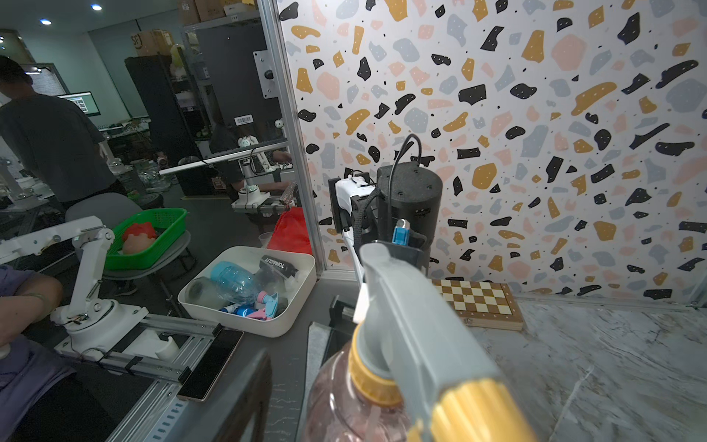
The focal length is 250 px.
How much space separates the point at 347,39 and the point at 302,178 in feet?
1.098

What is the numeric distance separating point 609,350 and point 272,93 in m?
1.020

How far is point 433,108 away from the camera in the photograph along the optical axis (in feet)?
1.915

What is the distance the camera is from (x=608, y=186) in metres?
0.573

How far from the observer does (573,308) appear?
62.4 centimetres

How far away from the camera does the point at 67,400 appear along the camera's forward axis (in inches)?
24.64

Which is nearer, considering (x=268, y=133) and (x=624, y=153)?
(x=624, y=153)

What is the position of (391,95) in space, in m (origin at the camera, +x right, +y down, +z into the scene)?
(0.103, -0.276, 0.590)

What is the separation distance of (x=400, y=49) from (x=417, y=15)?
0.207 feet

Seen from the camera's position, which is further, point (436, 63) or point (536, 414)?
point (436, 63)

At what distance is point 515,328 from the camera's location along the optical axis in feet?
1.935

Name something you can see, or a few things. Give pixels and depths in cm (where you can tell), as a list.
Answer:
- black container (278, 266): 80.0 cm
- barcode label (243, 120): 74.3 cm
- dark cabinet (230, 77): 68.9 cm
- cardboard box (150, 41)
- white bin (248, 325): 63.6 cm

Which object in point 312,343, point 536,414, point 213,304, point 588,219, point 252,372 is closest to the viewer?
point 252,372

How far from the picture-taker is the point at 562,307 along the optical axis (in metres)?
0.633

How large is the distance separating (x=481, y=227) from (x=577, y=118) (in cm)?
29.9

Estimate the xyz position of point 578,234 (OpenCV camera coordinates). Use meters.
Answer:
(0.592, 0.035, 0.636)

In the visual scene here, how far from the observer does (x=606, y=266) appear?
65.5 cm

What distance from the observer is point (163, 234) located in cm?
110.2
